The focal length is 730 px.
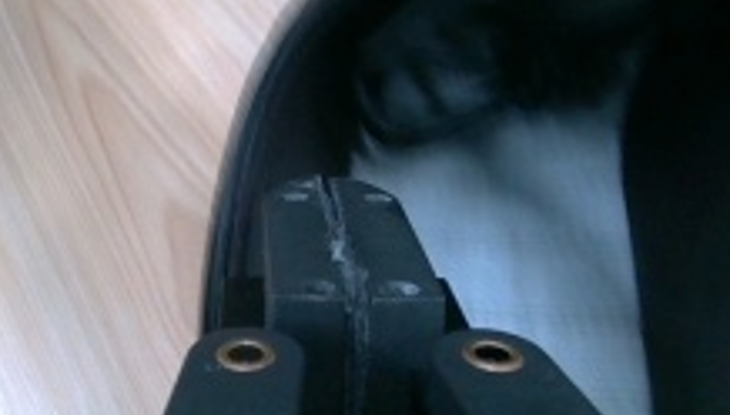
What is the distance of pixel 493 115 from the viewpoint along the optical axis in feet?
0.637

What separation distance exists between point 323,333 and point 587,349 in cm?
10.7

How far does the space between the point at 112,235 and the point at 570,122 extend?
0.414 ft

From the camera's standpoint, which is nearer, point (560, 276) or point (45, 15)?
point (560, 276)

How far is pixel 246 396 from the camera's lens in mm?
65

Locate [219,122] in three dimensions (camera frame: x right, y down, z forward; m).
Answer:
(-0.043, -0.025, 0.209)

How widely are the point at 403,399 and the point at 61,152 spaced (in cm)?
16.6

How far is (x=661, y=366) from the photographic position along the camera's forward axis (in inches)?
6.58

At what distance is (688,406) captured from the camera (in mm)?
155

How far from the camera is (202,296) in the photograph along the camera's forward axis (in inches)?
7.26

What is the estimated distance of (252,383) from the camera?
0.068 m

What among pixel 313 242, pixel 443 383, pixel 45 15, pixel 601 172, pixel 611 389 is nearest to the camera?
pixel 443 383

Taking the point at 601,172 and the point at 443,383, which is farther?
the point at 601,172

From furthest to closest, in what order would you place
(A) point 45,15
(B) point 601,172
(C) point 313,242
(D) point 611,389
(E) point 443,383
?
(A) point 45,15 > (B) point 601,172 > (D) point 611,389 > (C) point 313,242 > (E) point 443,383

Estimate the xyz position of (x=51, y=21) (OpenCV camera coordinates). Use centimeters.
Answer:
(-10.7, -6.3, 23.5)

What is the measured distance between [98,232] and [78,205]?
12 mm

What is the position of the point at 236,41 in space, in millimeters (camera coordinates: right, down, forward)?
(-40, -51, 221)

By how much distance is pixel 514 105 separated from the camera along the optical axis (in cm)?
19.4

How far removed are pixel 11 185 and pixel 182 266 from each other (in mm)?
65

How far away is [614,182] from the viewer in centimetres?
18.8

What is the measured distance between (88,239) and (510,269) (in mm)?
114

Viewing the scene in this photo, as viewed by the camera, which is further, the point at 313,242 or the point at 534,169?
the point at 534,169

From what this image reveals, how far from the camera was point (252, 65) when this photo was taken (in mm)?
216
